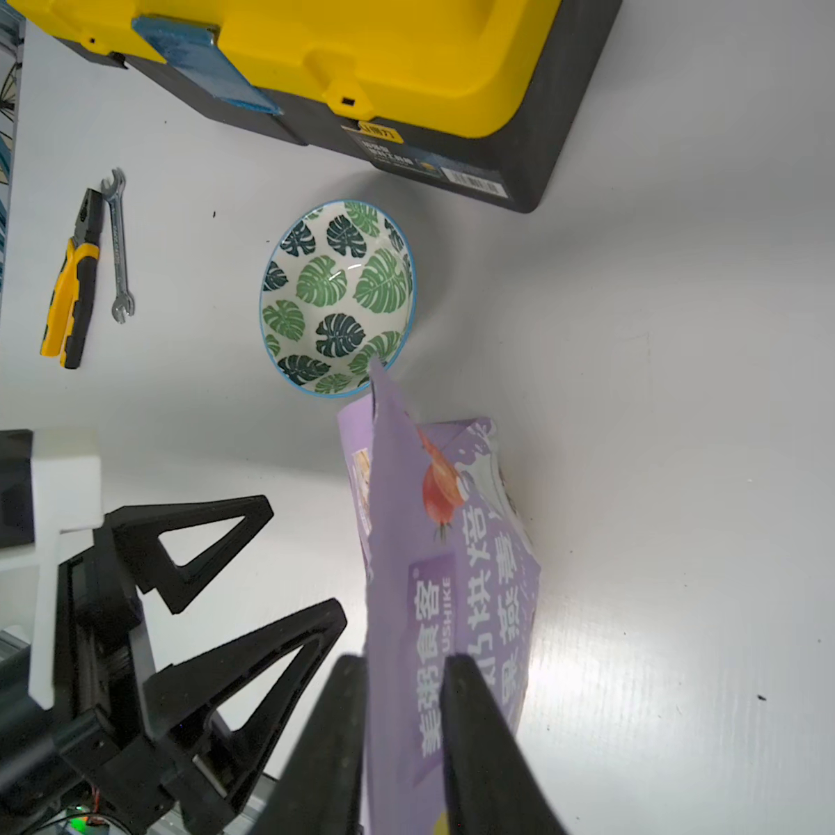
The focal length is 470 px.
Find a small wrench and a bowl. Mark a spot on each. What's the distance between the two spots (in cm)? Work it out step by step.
Small wrench: pixel (123, 308), depth ≈ 47.7 cm
Bowl: pixel (341, 280), depth ≈ 36.0 cm
Offset in the image plane ≈ 23.7 cm
Depth offset = 47.7 - 36.0 = 11.7 cm
Distance = √(offset in the image plane² + depth offset²) = √(23.7² + 11.7²) = 26.4 cm
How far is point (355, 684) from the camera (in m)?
0.083
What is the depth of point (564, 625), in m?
0.298
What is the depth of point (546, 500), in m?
0.304
